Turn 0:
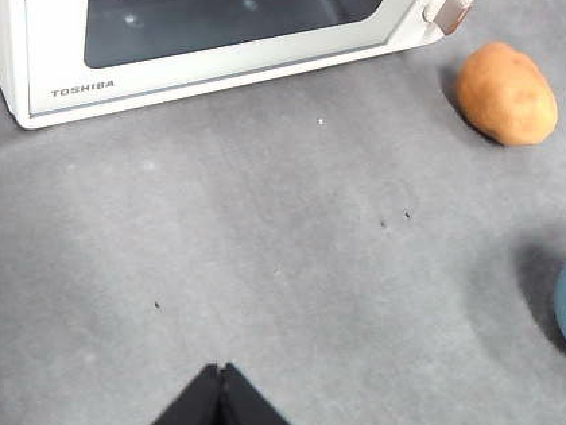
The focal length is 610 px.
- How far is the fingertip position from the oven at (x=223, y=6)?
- 43.0 centimeters.
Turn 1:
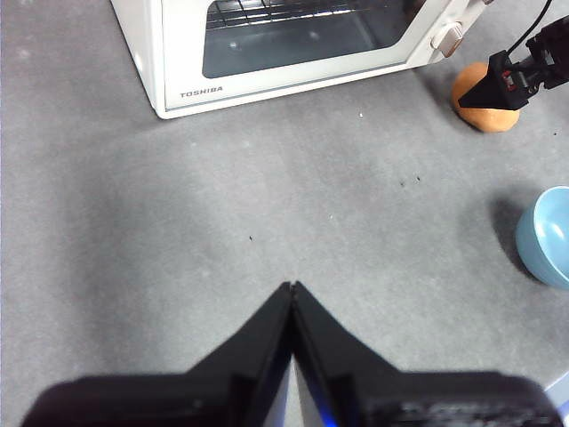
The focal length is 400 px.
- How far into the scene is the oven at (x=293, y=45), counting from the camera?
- 46.6 centimeters.
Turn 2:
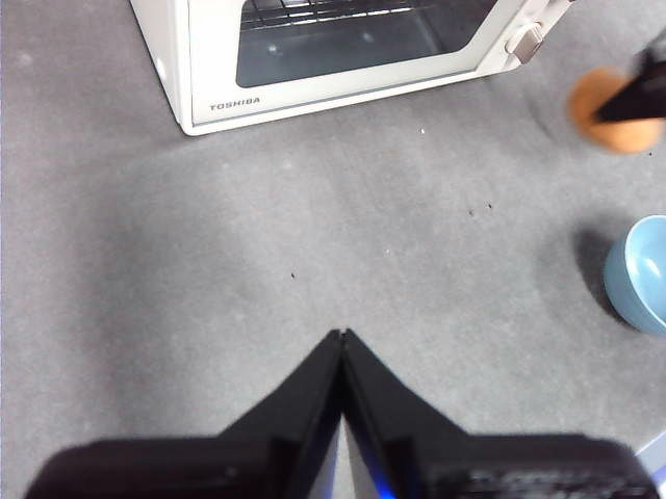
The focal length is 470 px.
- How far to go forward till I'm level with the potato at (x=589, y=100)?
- 34.7 centimeters.
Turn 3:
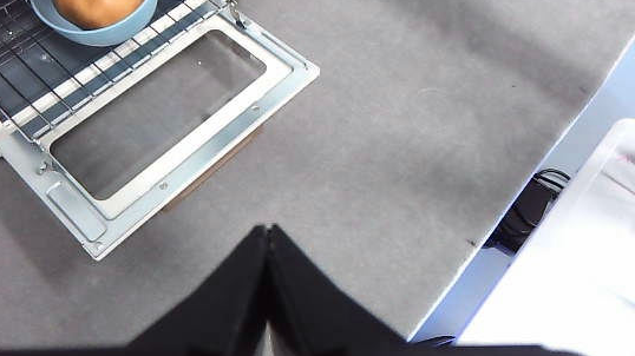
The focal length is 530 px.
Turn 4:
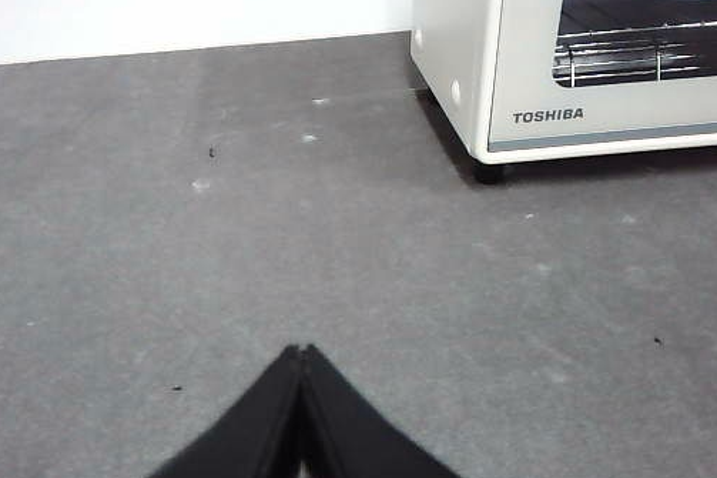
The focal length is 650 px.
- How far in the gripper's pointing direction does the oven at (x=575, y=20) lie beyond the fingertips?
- 26.3 centimeters.
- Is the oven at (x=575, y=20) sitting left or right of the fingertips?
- Right.
